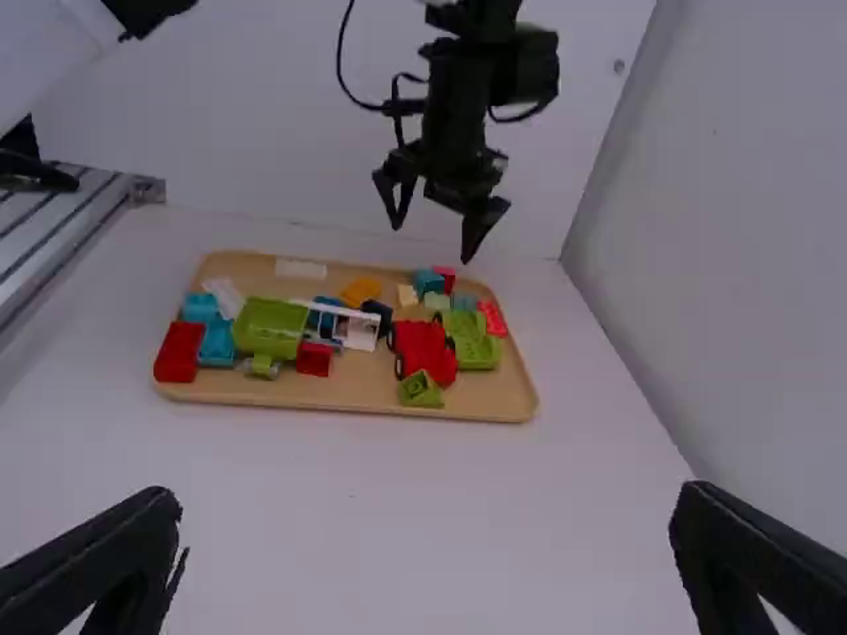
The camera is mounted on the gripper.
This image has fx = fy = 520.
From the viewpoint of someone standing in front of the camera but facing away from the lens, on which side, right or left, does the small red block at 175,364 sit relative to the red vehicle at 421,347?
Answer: left
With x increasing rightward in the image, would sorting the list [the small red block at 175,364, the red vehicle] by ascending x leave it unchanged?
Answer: yes
